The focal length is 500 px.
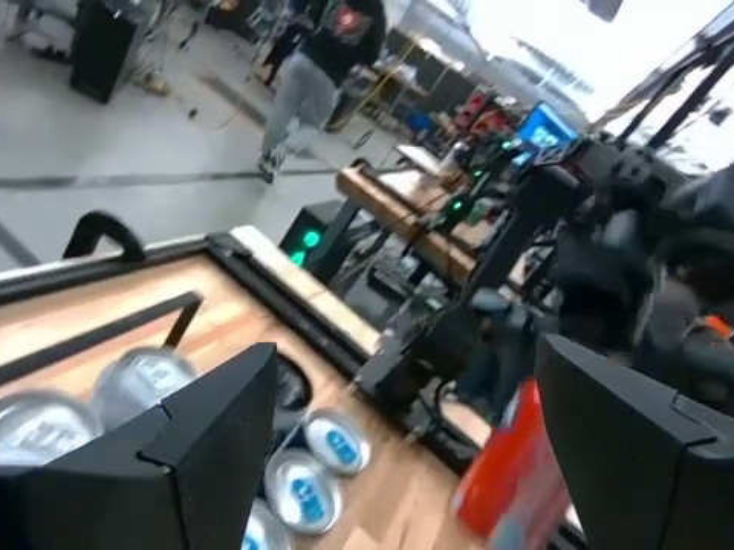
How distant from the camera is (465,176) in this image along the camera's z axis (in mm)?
2150

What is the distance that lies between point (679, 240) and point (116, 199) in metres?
2.704

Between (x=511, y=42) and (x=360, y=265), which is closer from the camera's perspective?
(x=360, y=265)

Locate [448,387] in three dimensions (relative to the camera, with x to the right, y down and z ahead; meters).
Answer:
(0.142, 0.196, 0.865)

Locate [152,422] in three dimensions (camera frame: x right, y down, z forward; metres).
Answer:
(-0.031, 0.021, 0.069)

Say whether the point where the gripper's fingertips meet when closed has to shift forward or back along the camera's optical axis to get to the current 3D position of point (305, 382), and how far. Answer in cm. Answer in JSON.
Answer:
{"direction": "forward", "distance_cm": 22.0}

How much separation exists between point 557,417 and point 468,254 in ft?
6.010

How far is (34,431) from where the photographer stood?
0.761 feet

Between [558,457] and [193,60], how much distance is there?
628.3 cm

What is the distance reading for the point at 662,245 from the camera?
1.161 ft

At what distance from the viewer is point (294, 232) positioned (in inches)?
94.93

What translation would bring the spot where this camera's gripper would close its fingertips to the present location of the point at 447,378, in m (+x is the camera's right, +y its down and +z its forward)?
(0.103, 0.123, 0.577)

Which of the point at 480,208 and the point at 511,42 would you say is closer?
the point at 480,208

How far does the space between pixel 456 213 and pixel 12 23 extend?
3.625 meters

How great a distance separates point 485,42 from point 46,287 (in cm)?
522.3

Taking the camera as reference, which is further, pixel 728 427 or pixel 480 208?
pixel 480 208

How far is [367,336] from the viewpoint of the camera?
2.837 feet

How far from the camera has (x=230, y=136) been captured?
430.7cm

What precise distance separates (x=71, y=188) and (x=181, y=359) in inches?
98.34

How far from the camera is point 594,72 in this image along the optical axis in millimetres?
4631

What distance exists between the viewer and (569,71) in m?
4.709

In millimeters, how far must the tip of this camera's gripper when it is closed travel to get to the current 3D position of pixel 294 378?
230

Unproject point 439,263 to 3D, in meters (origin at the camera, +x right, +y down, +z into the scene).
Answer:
(0.258, -0.040, 1.782)

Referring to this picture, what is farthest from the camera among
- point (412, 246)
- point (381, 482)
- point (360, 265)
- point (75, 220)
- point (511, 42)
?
point (511, 42)

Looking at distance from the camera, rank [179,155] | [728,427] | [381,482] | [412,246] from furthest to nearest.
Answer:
[179,155]
[412,246]
[381,482]
[728,427]

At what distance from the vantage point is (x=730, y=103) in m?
4.209

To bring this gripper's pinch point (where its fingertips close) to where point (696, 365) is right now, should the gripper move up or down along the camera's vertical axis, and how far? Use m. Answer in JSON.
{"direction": "down", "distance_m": 0.036}
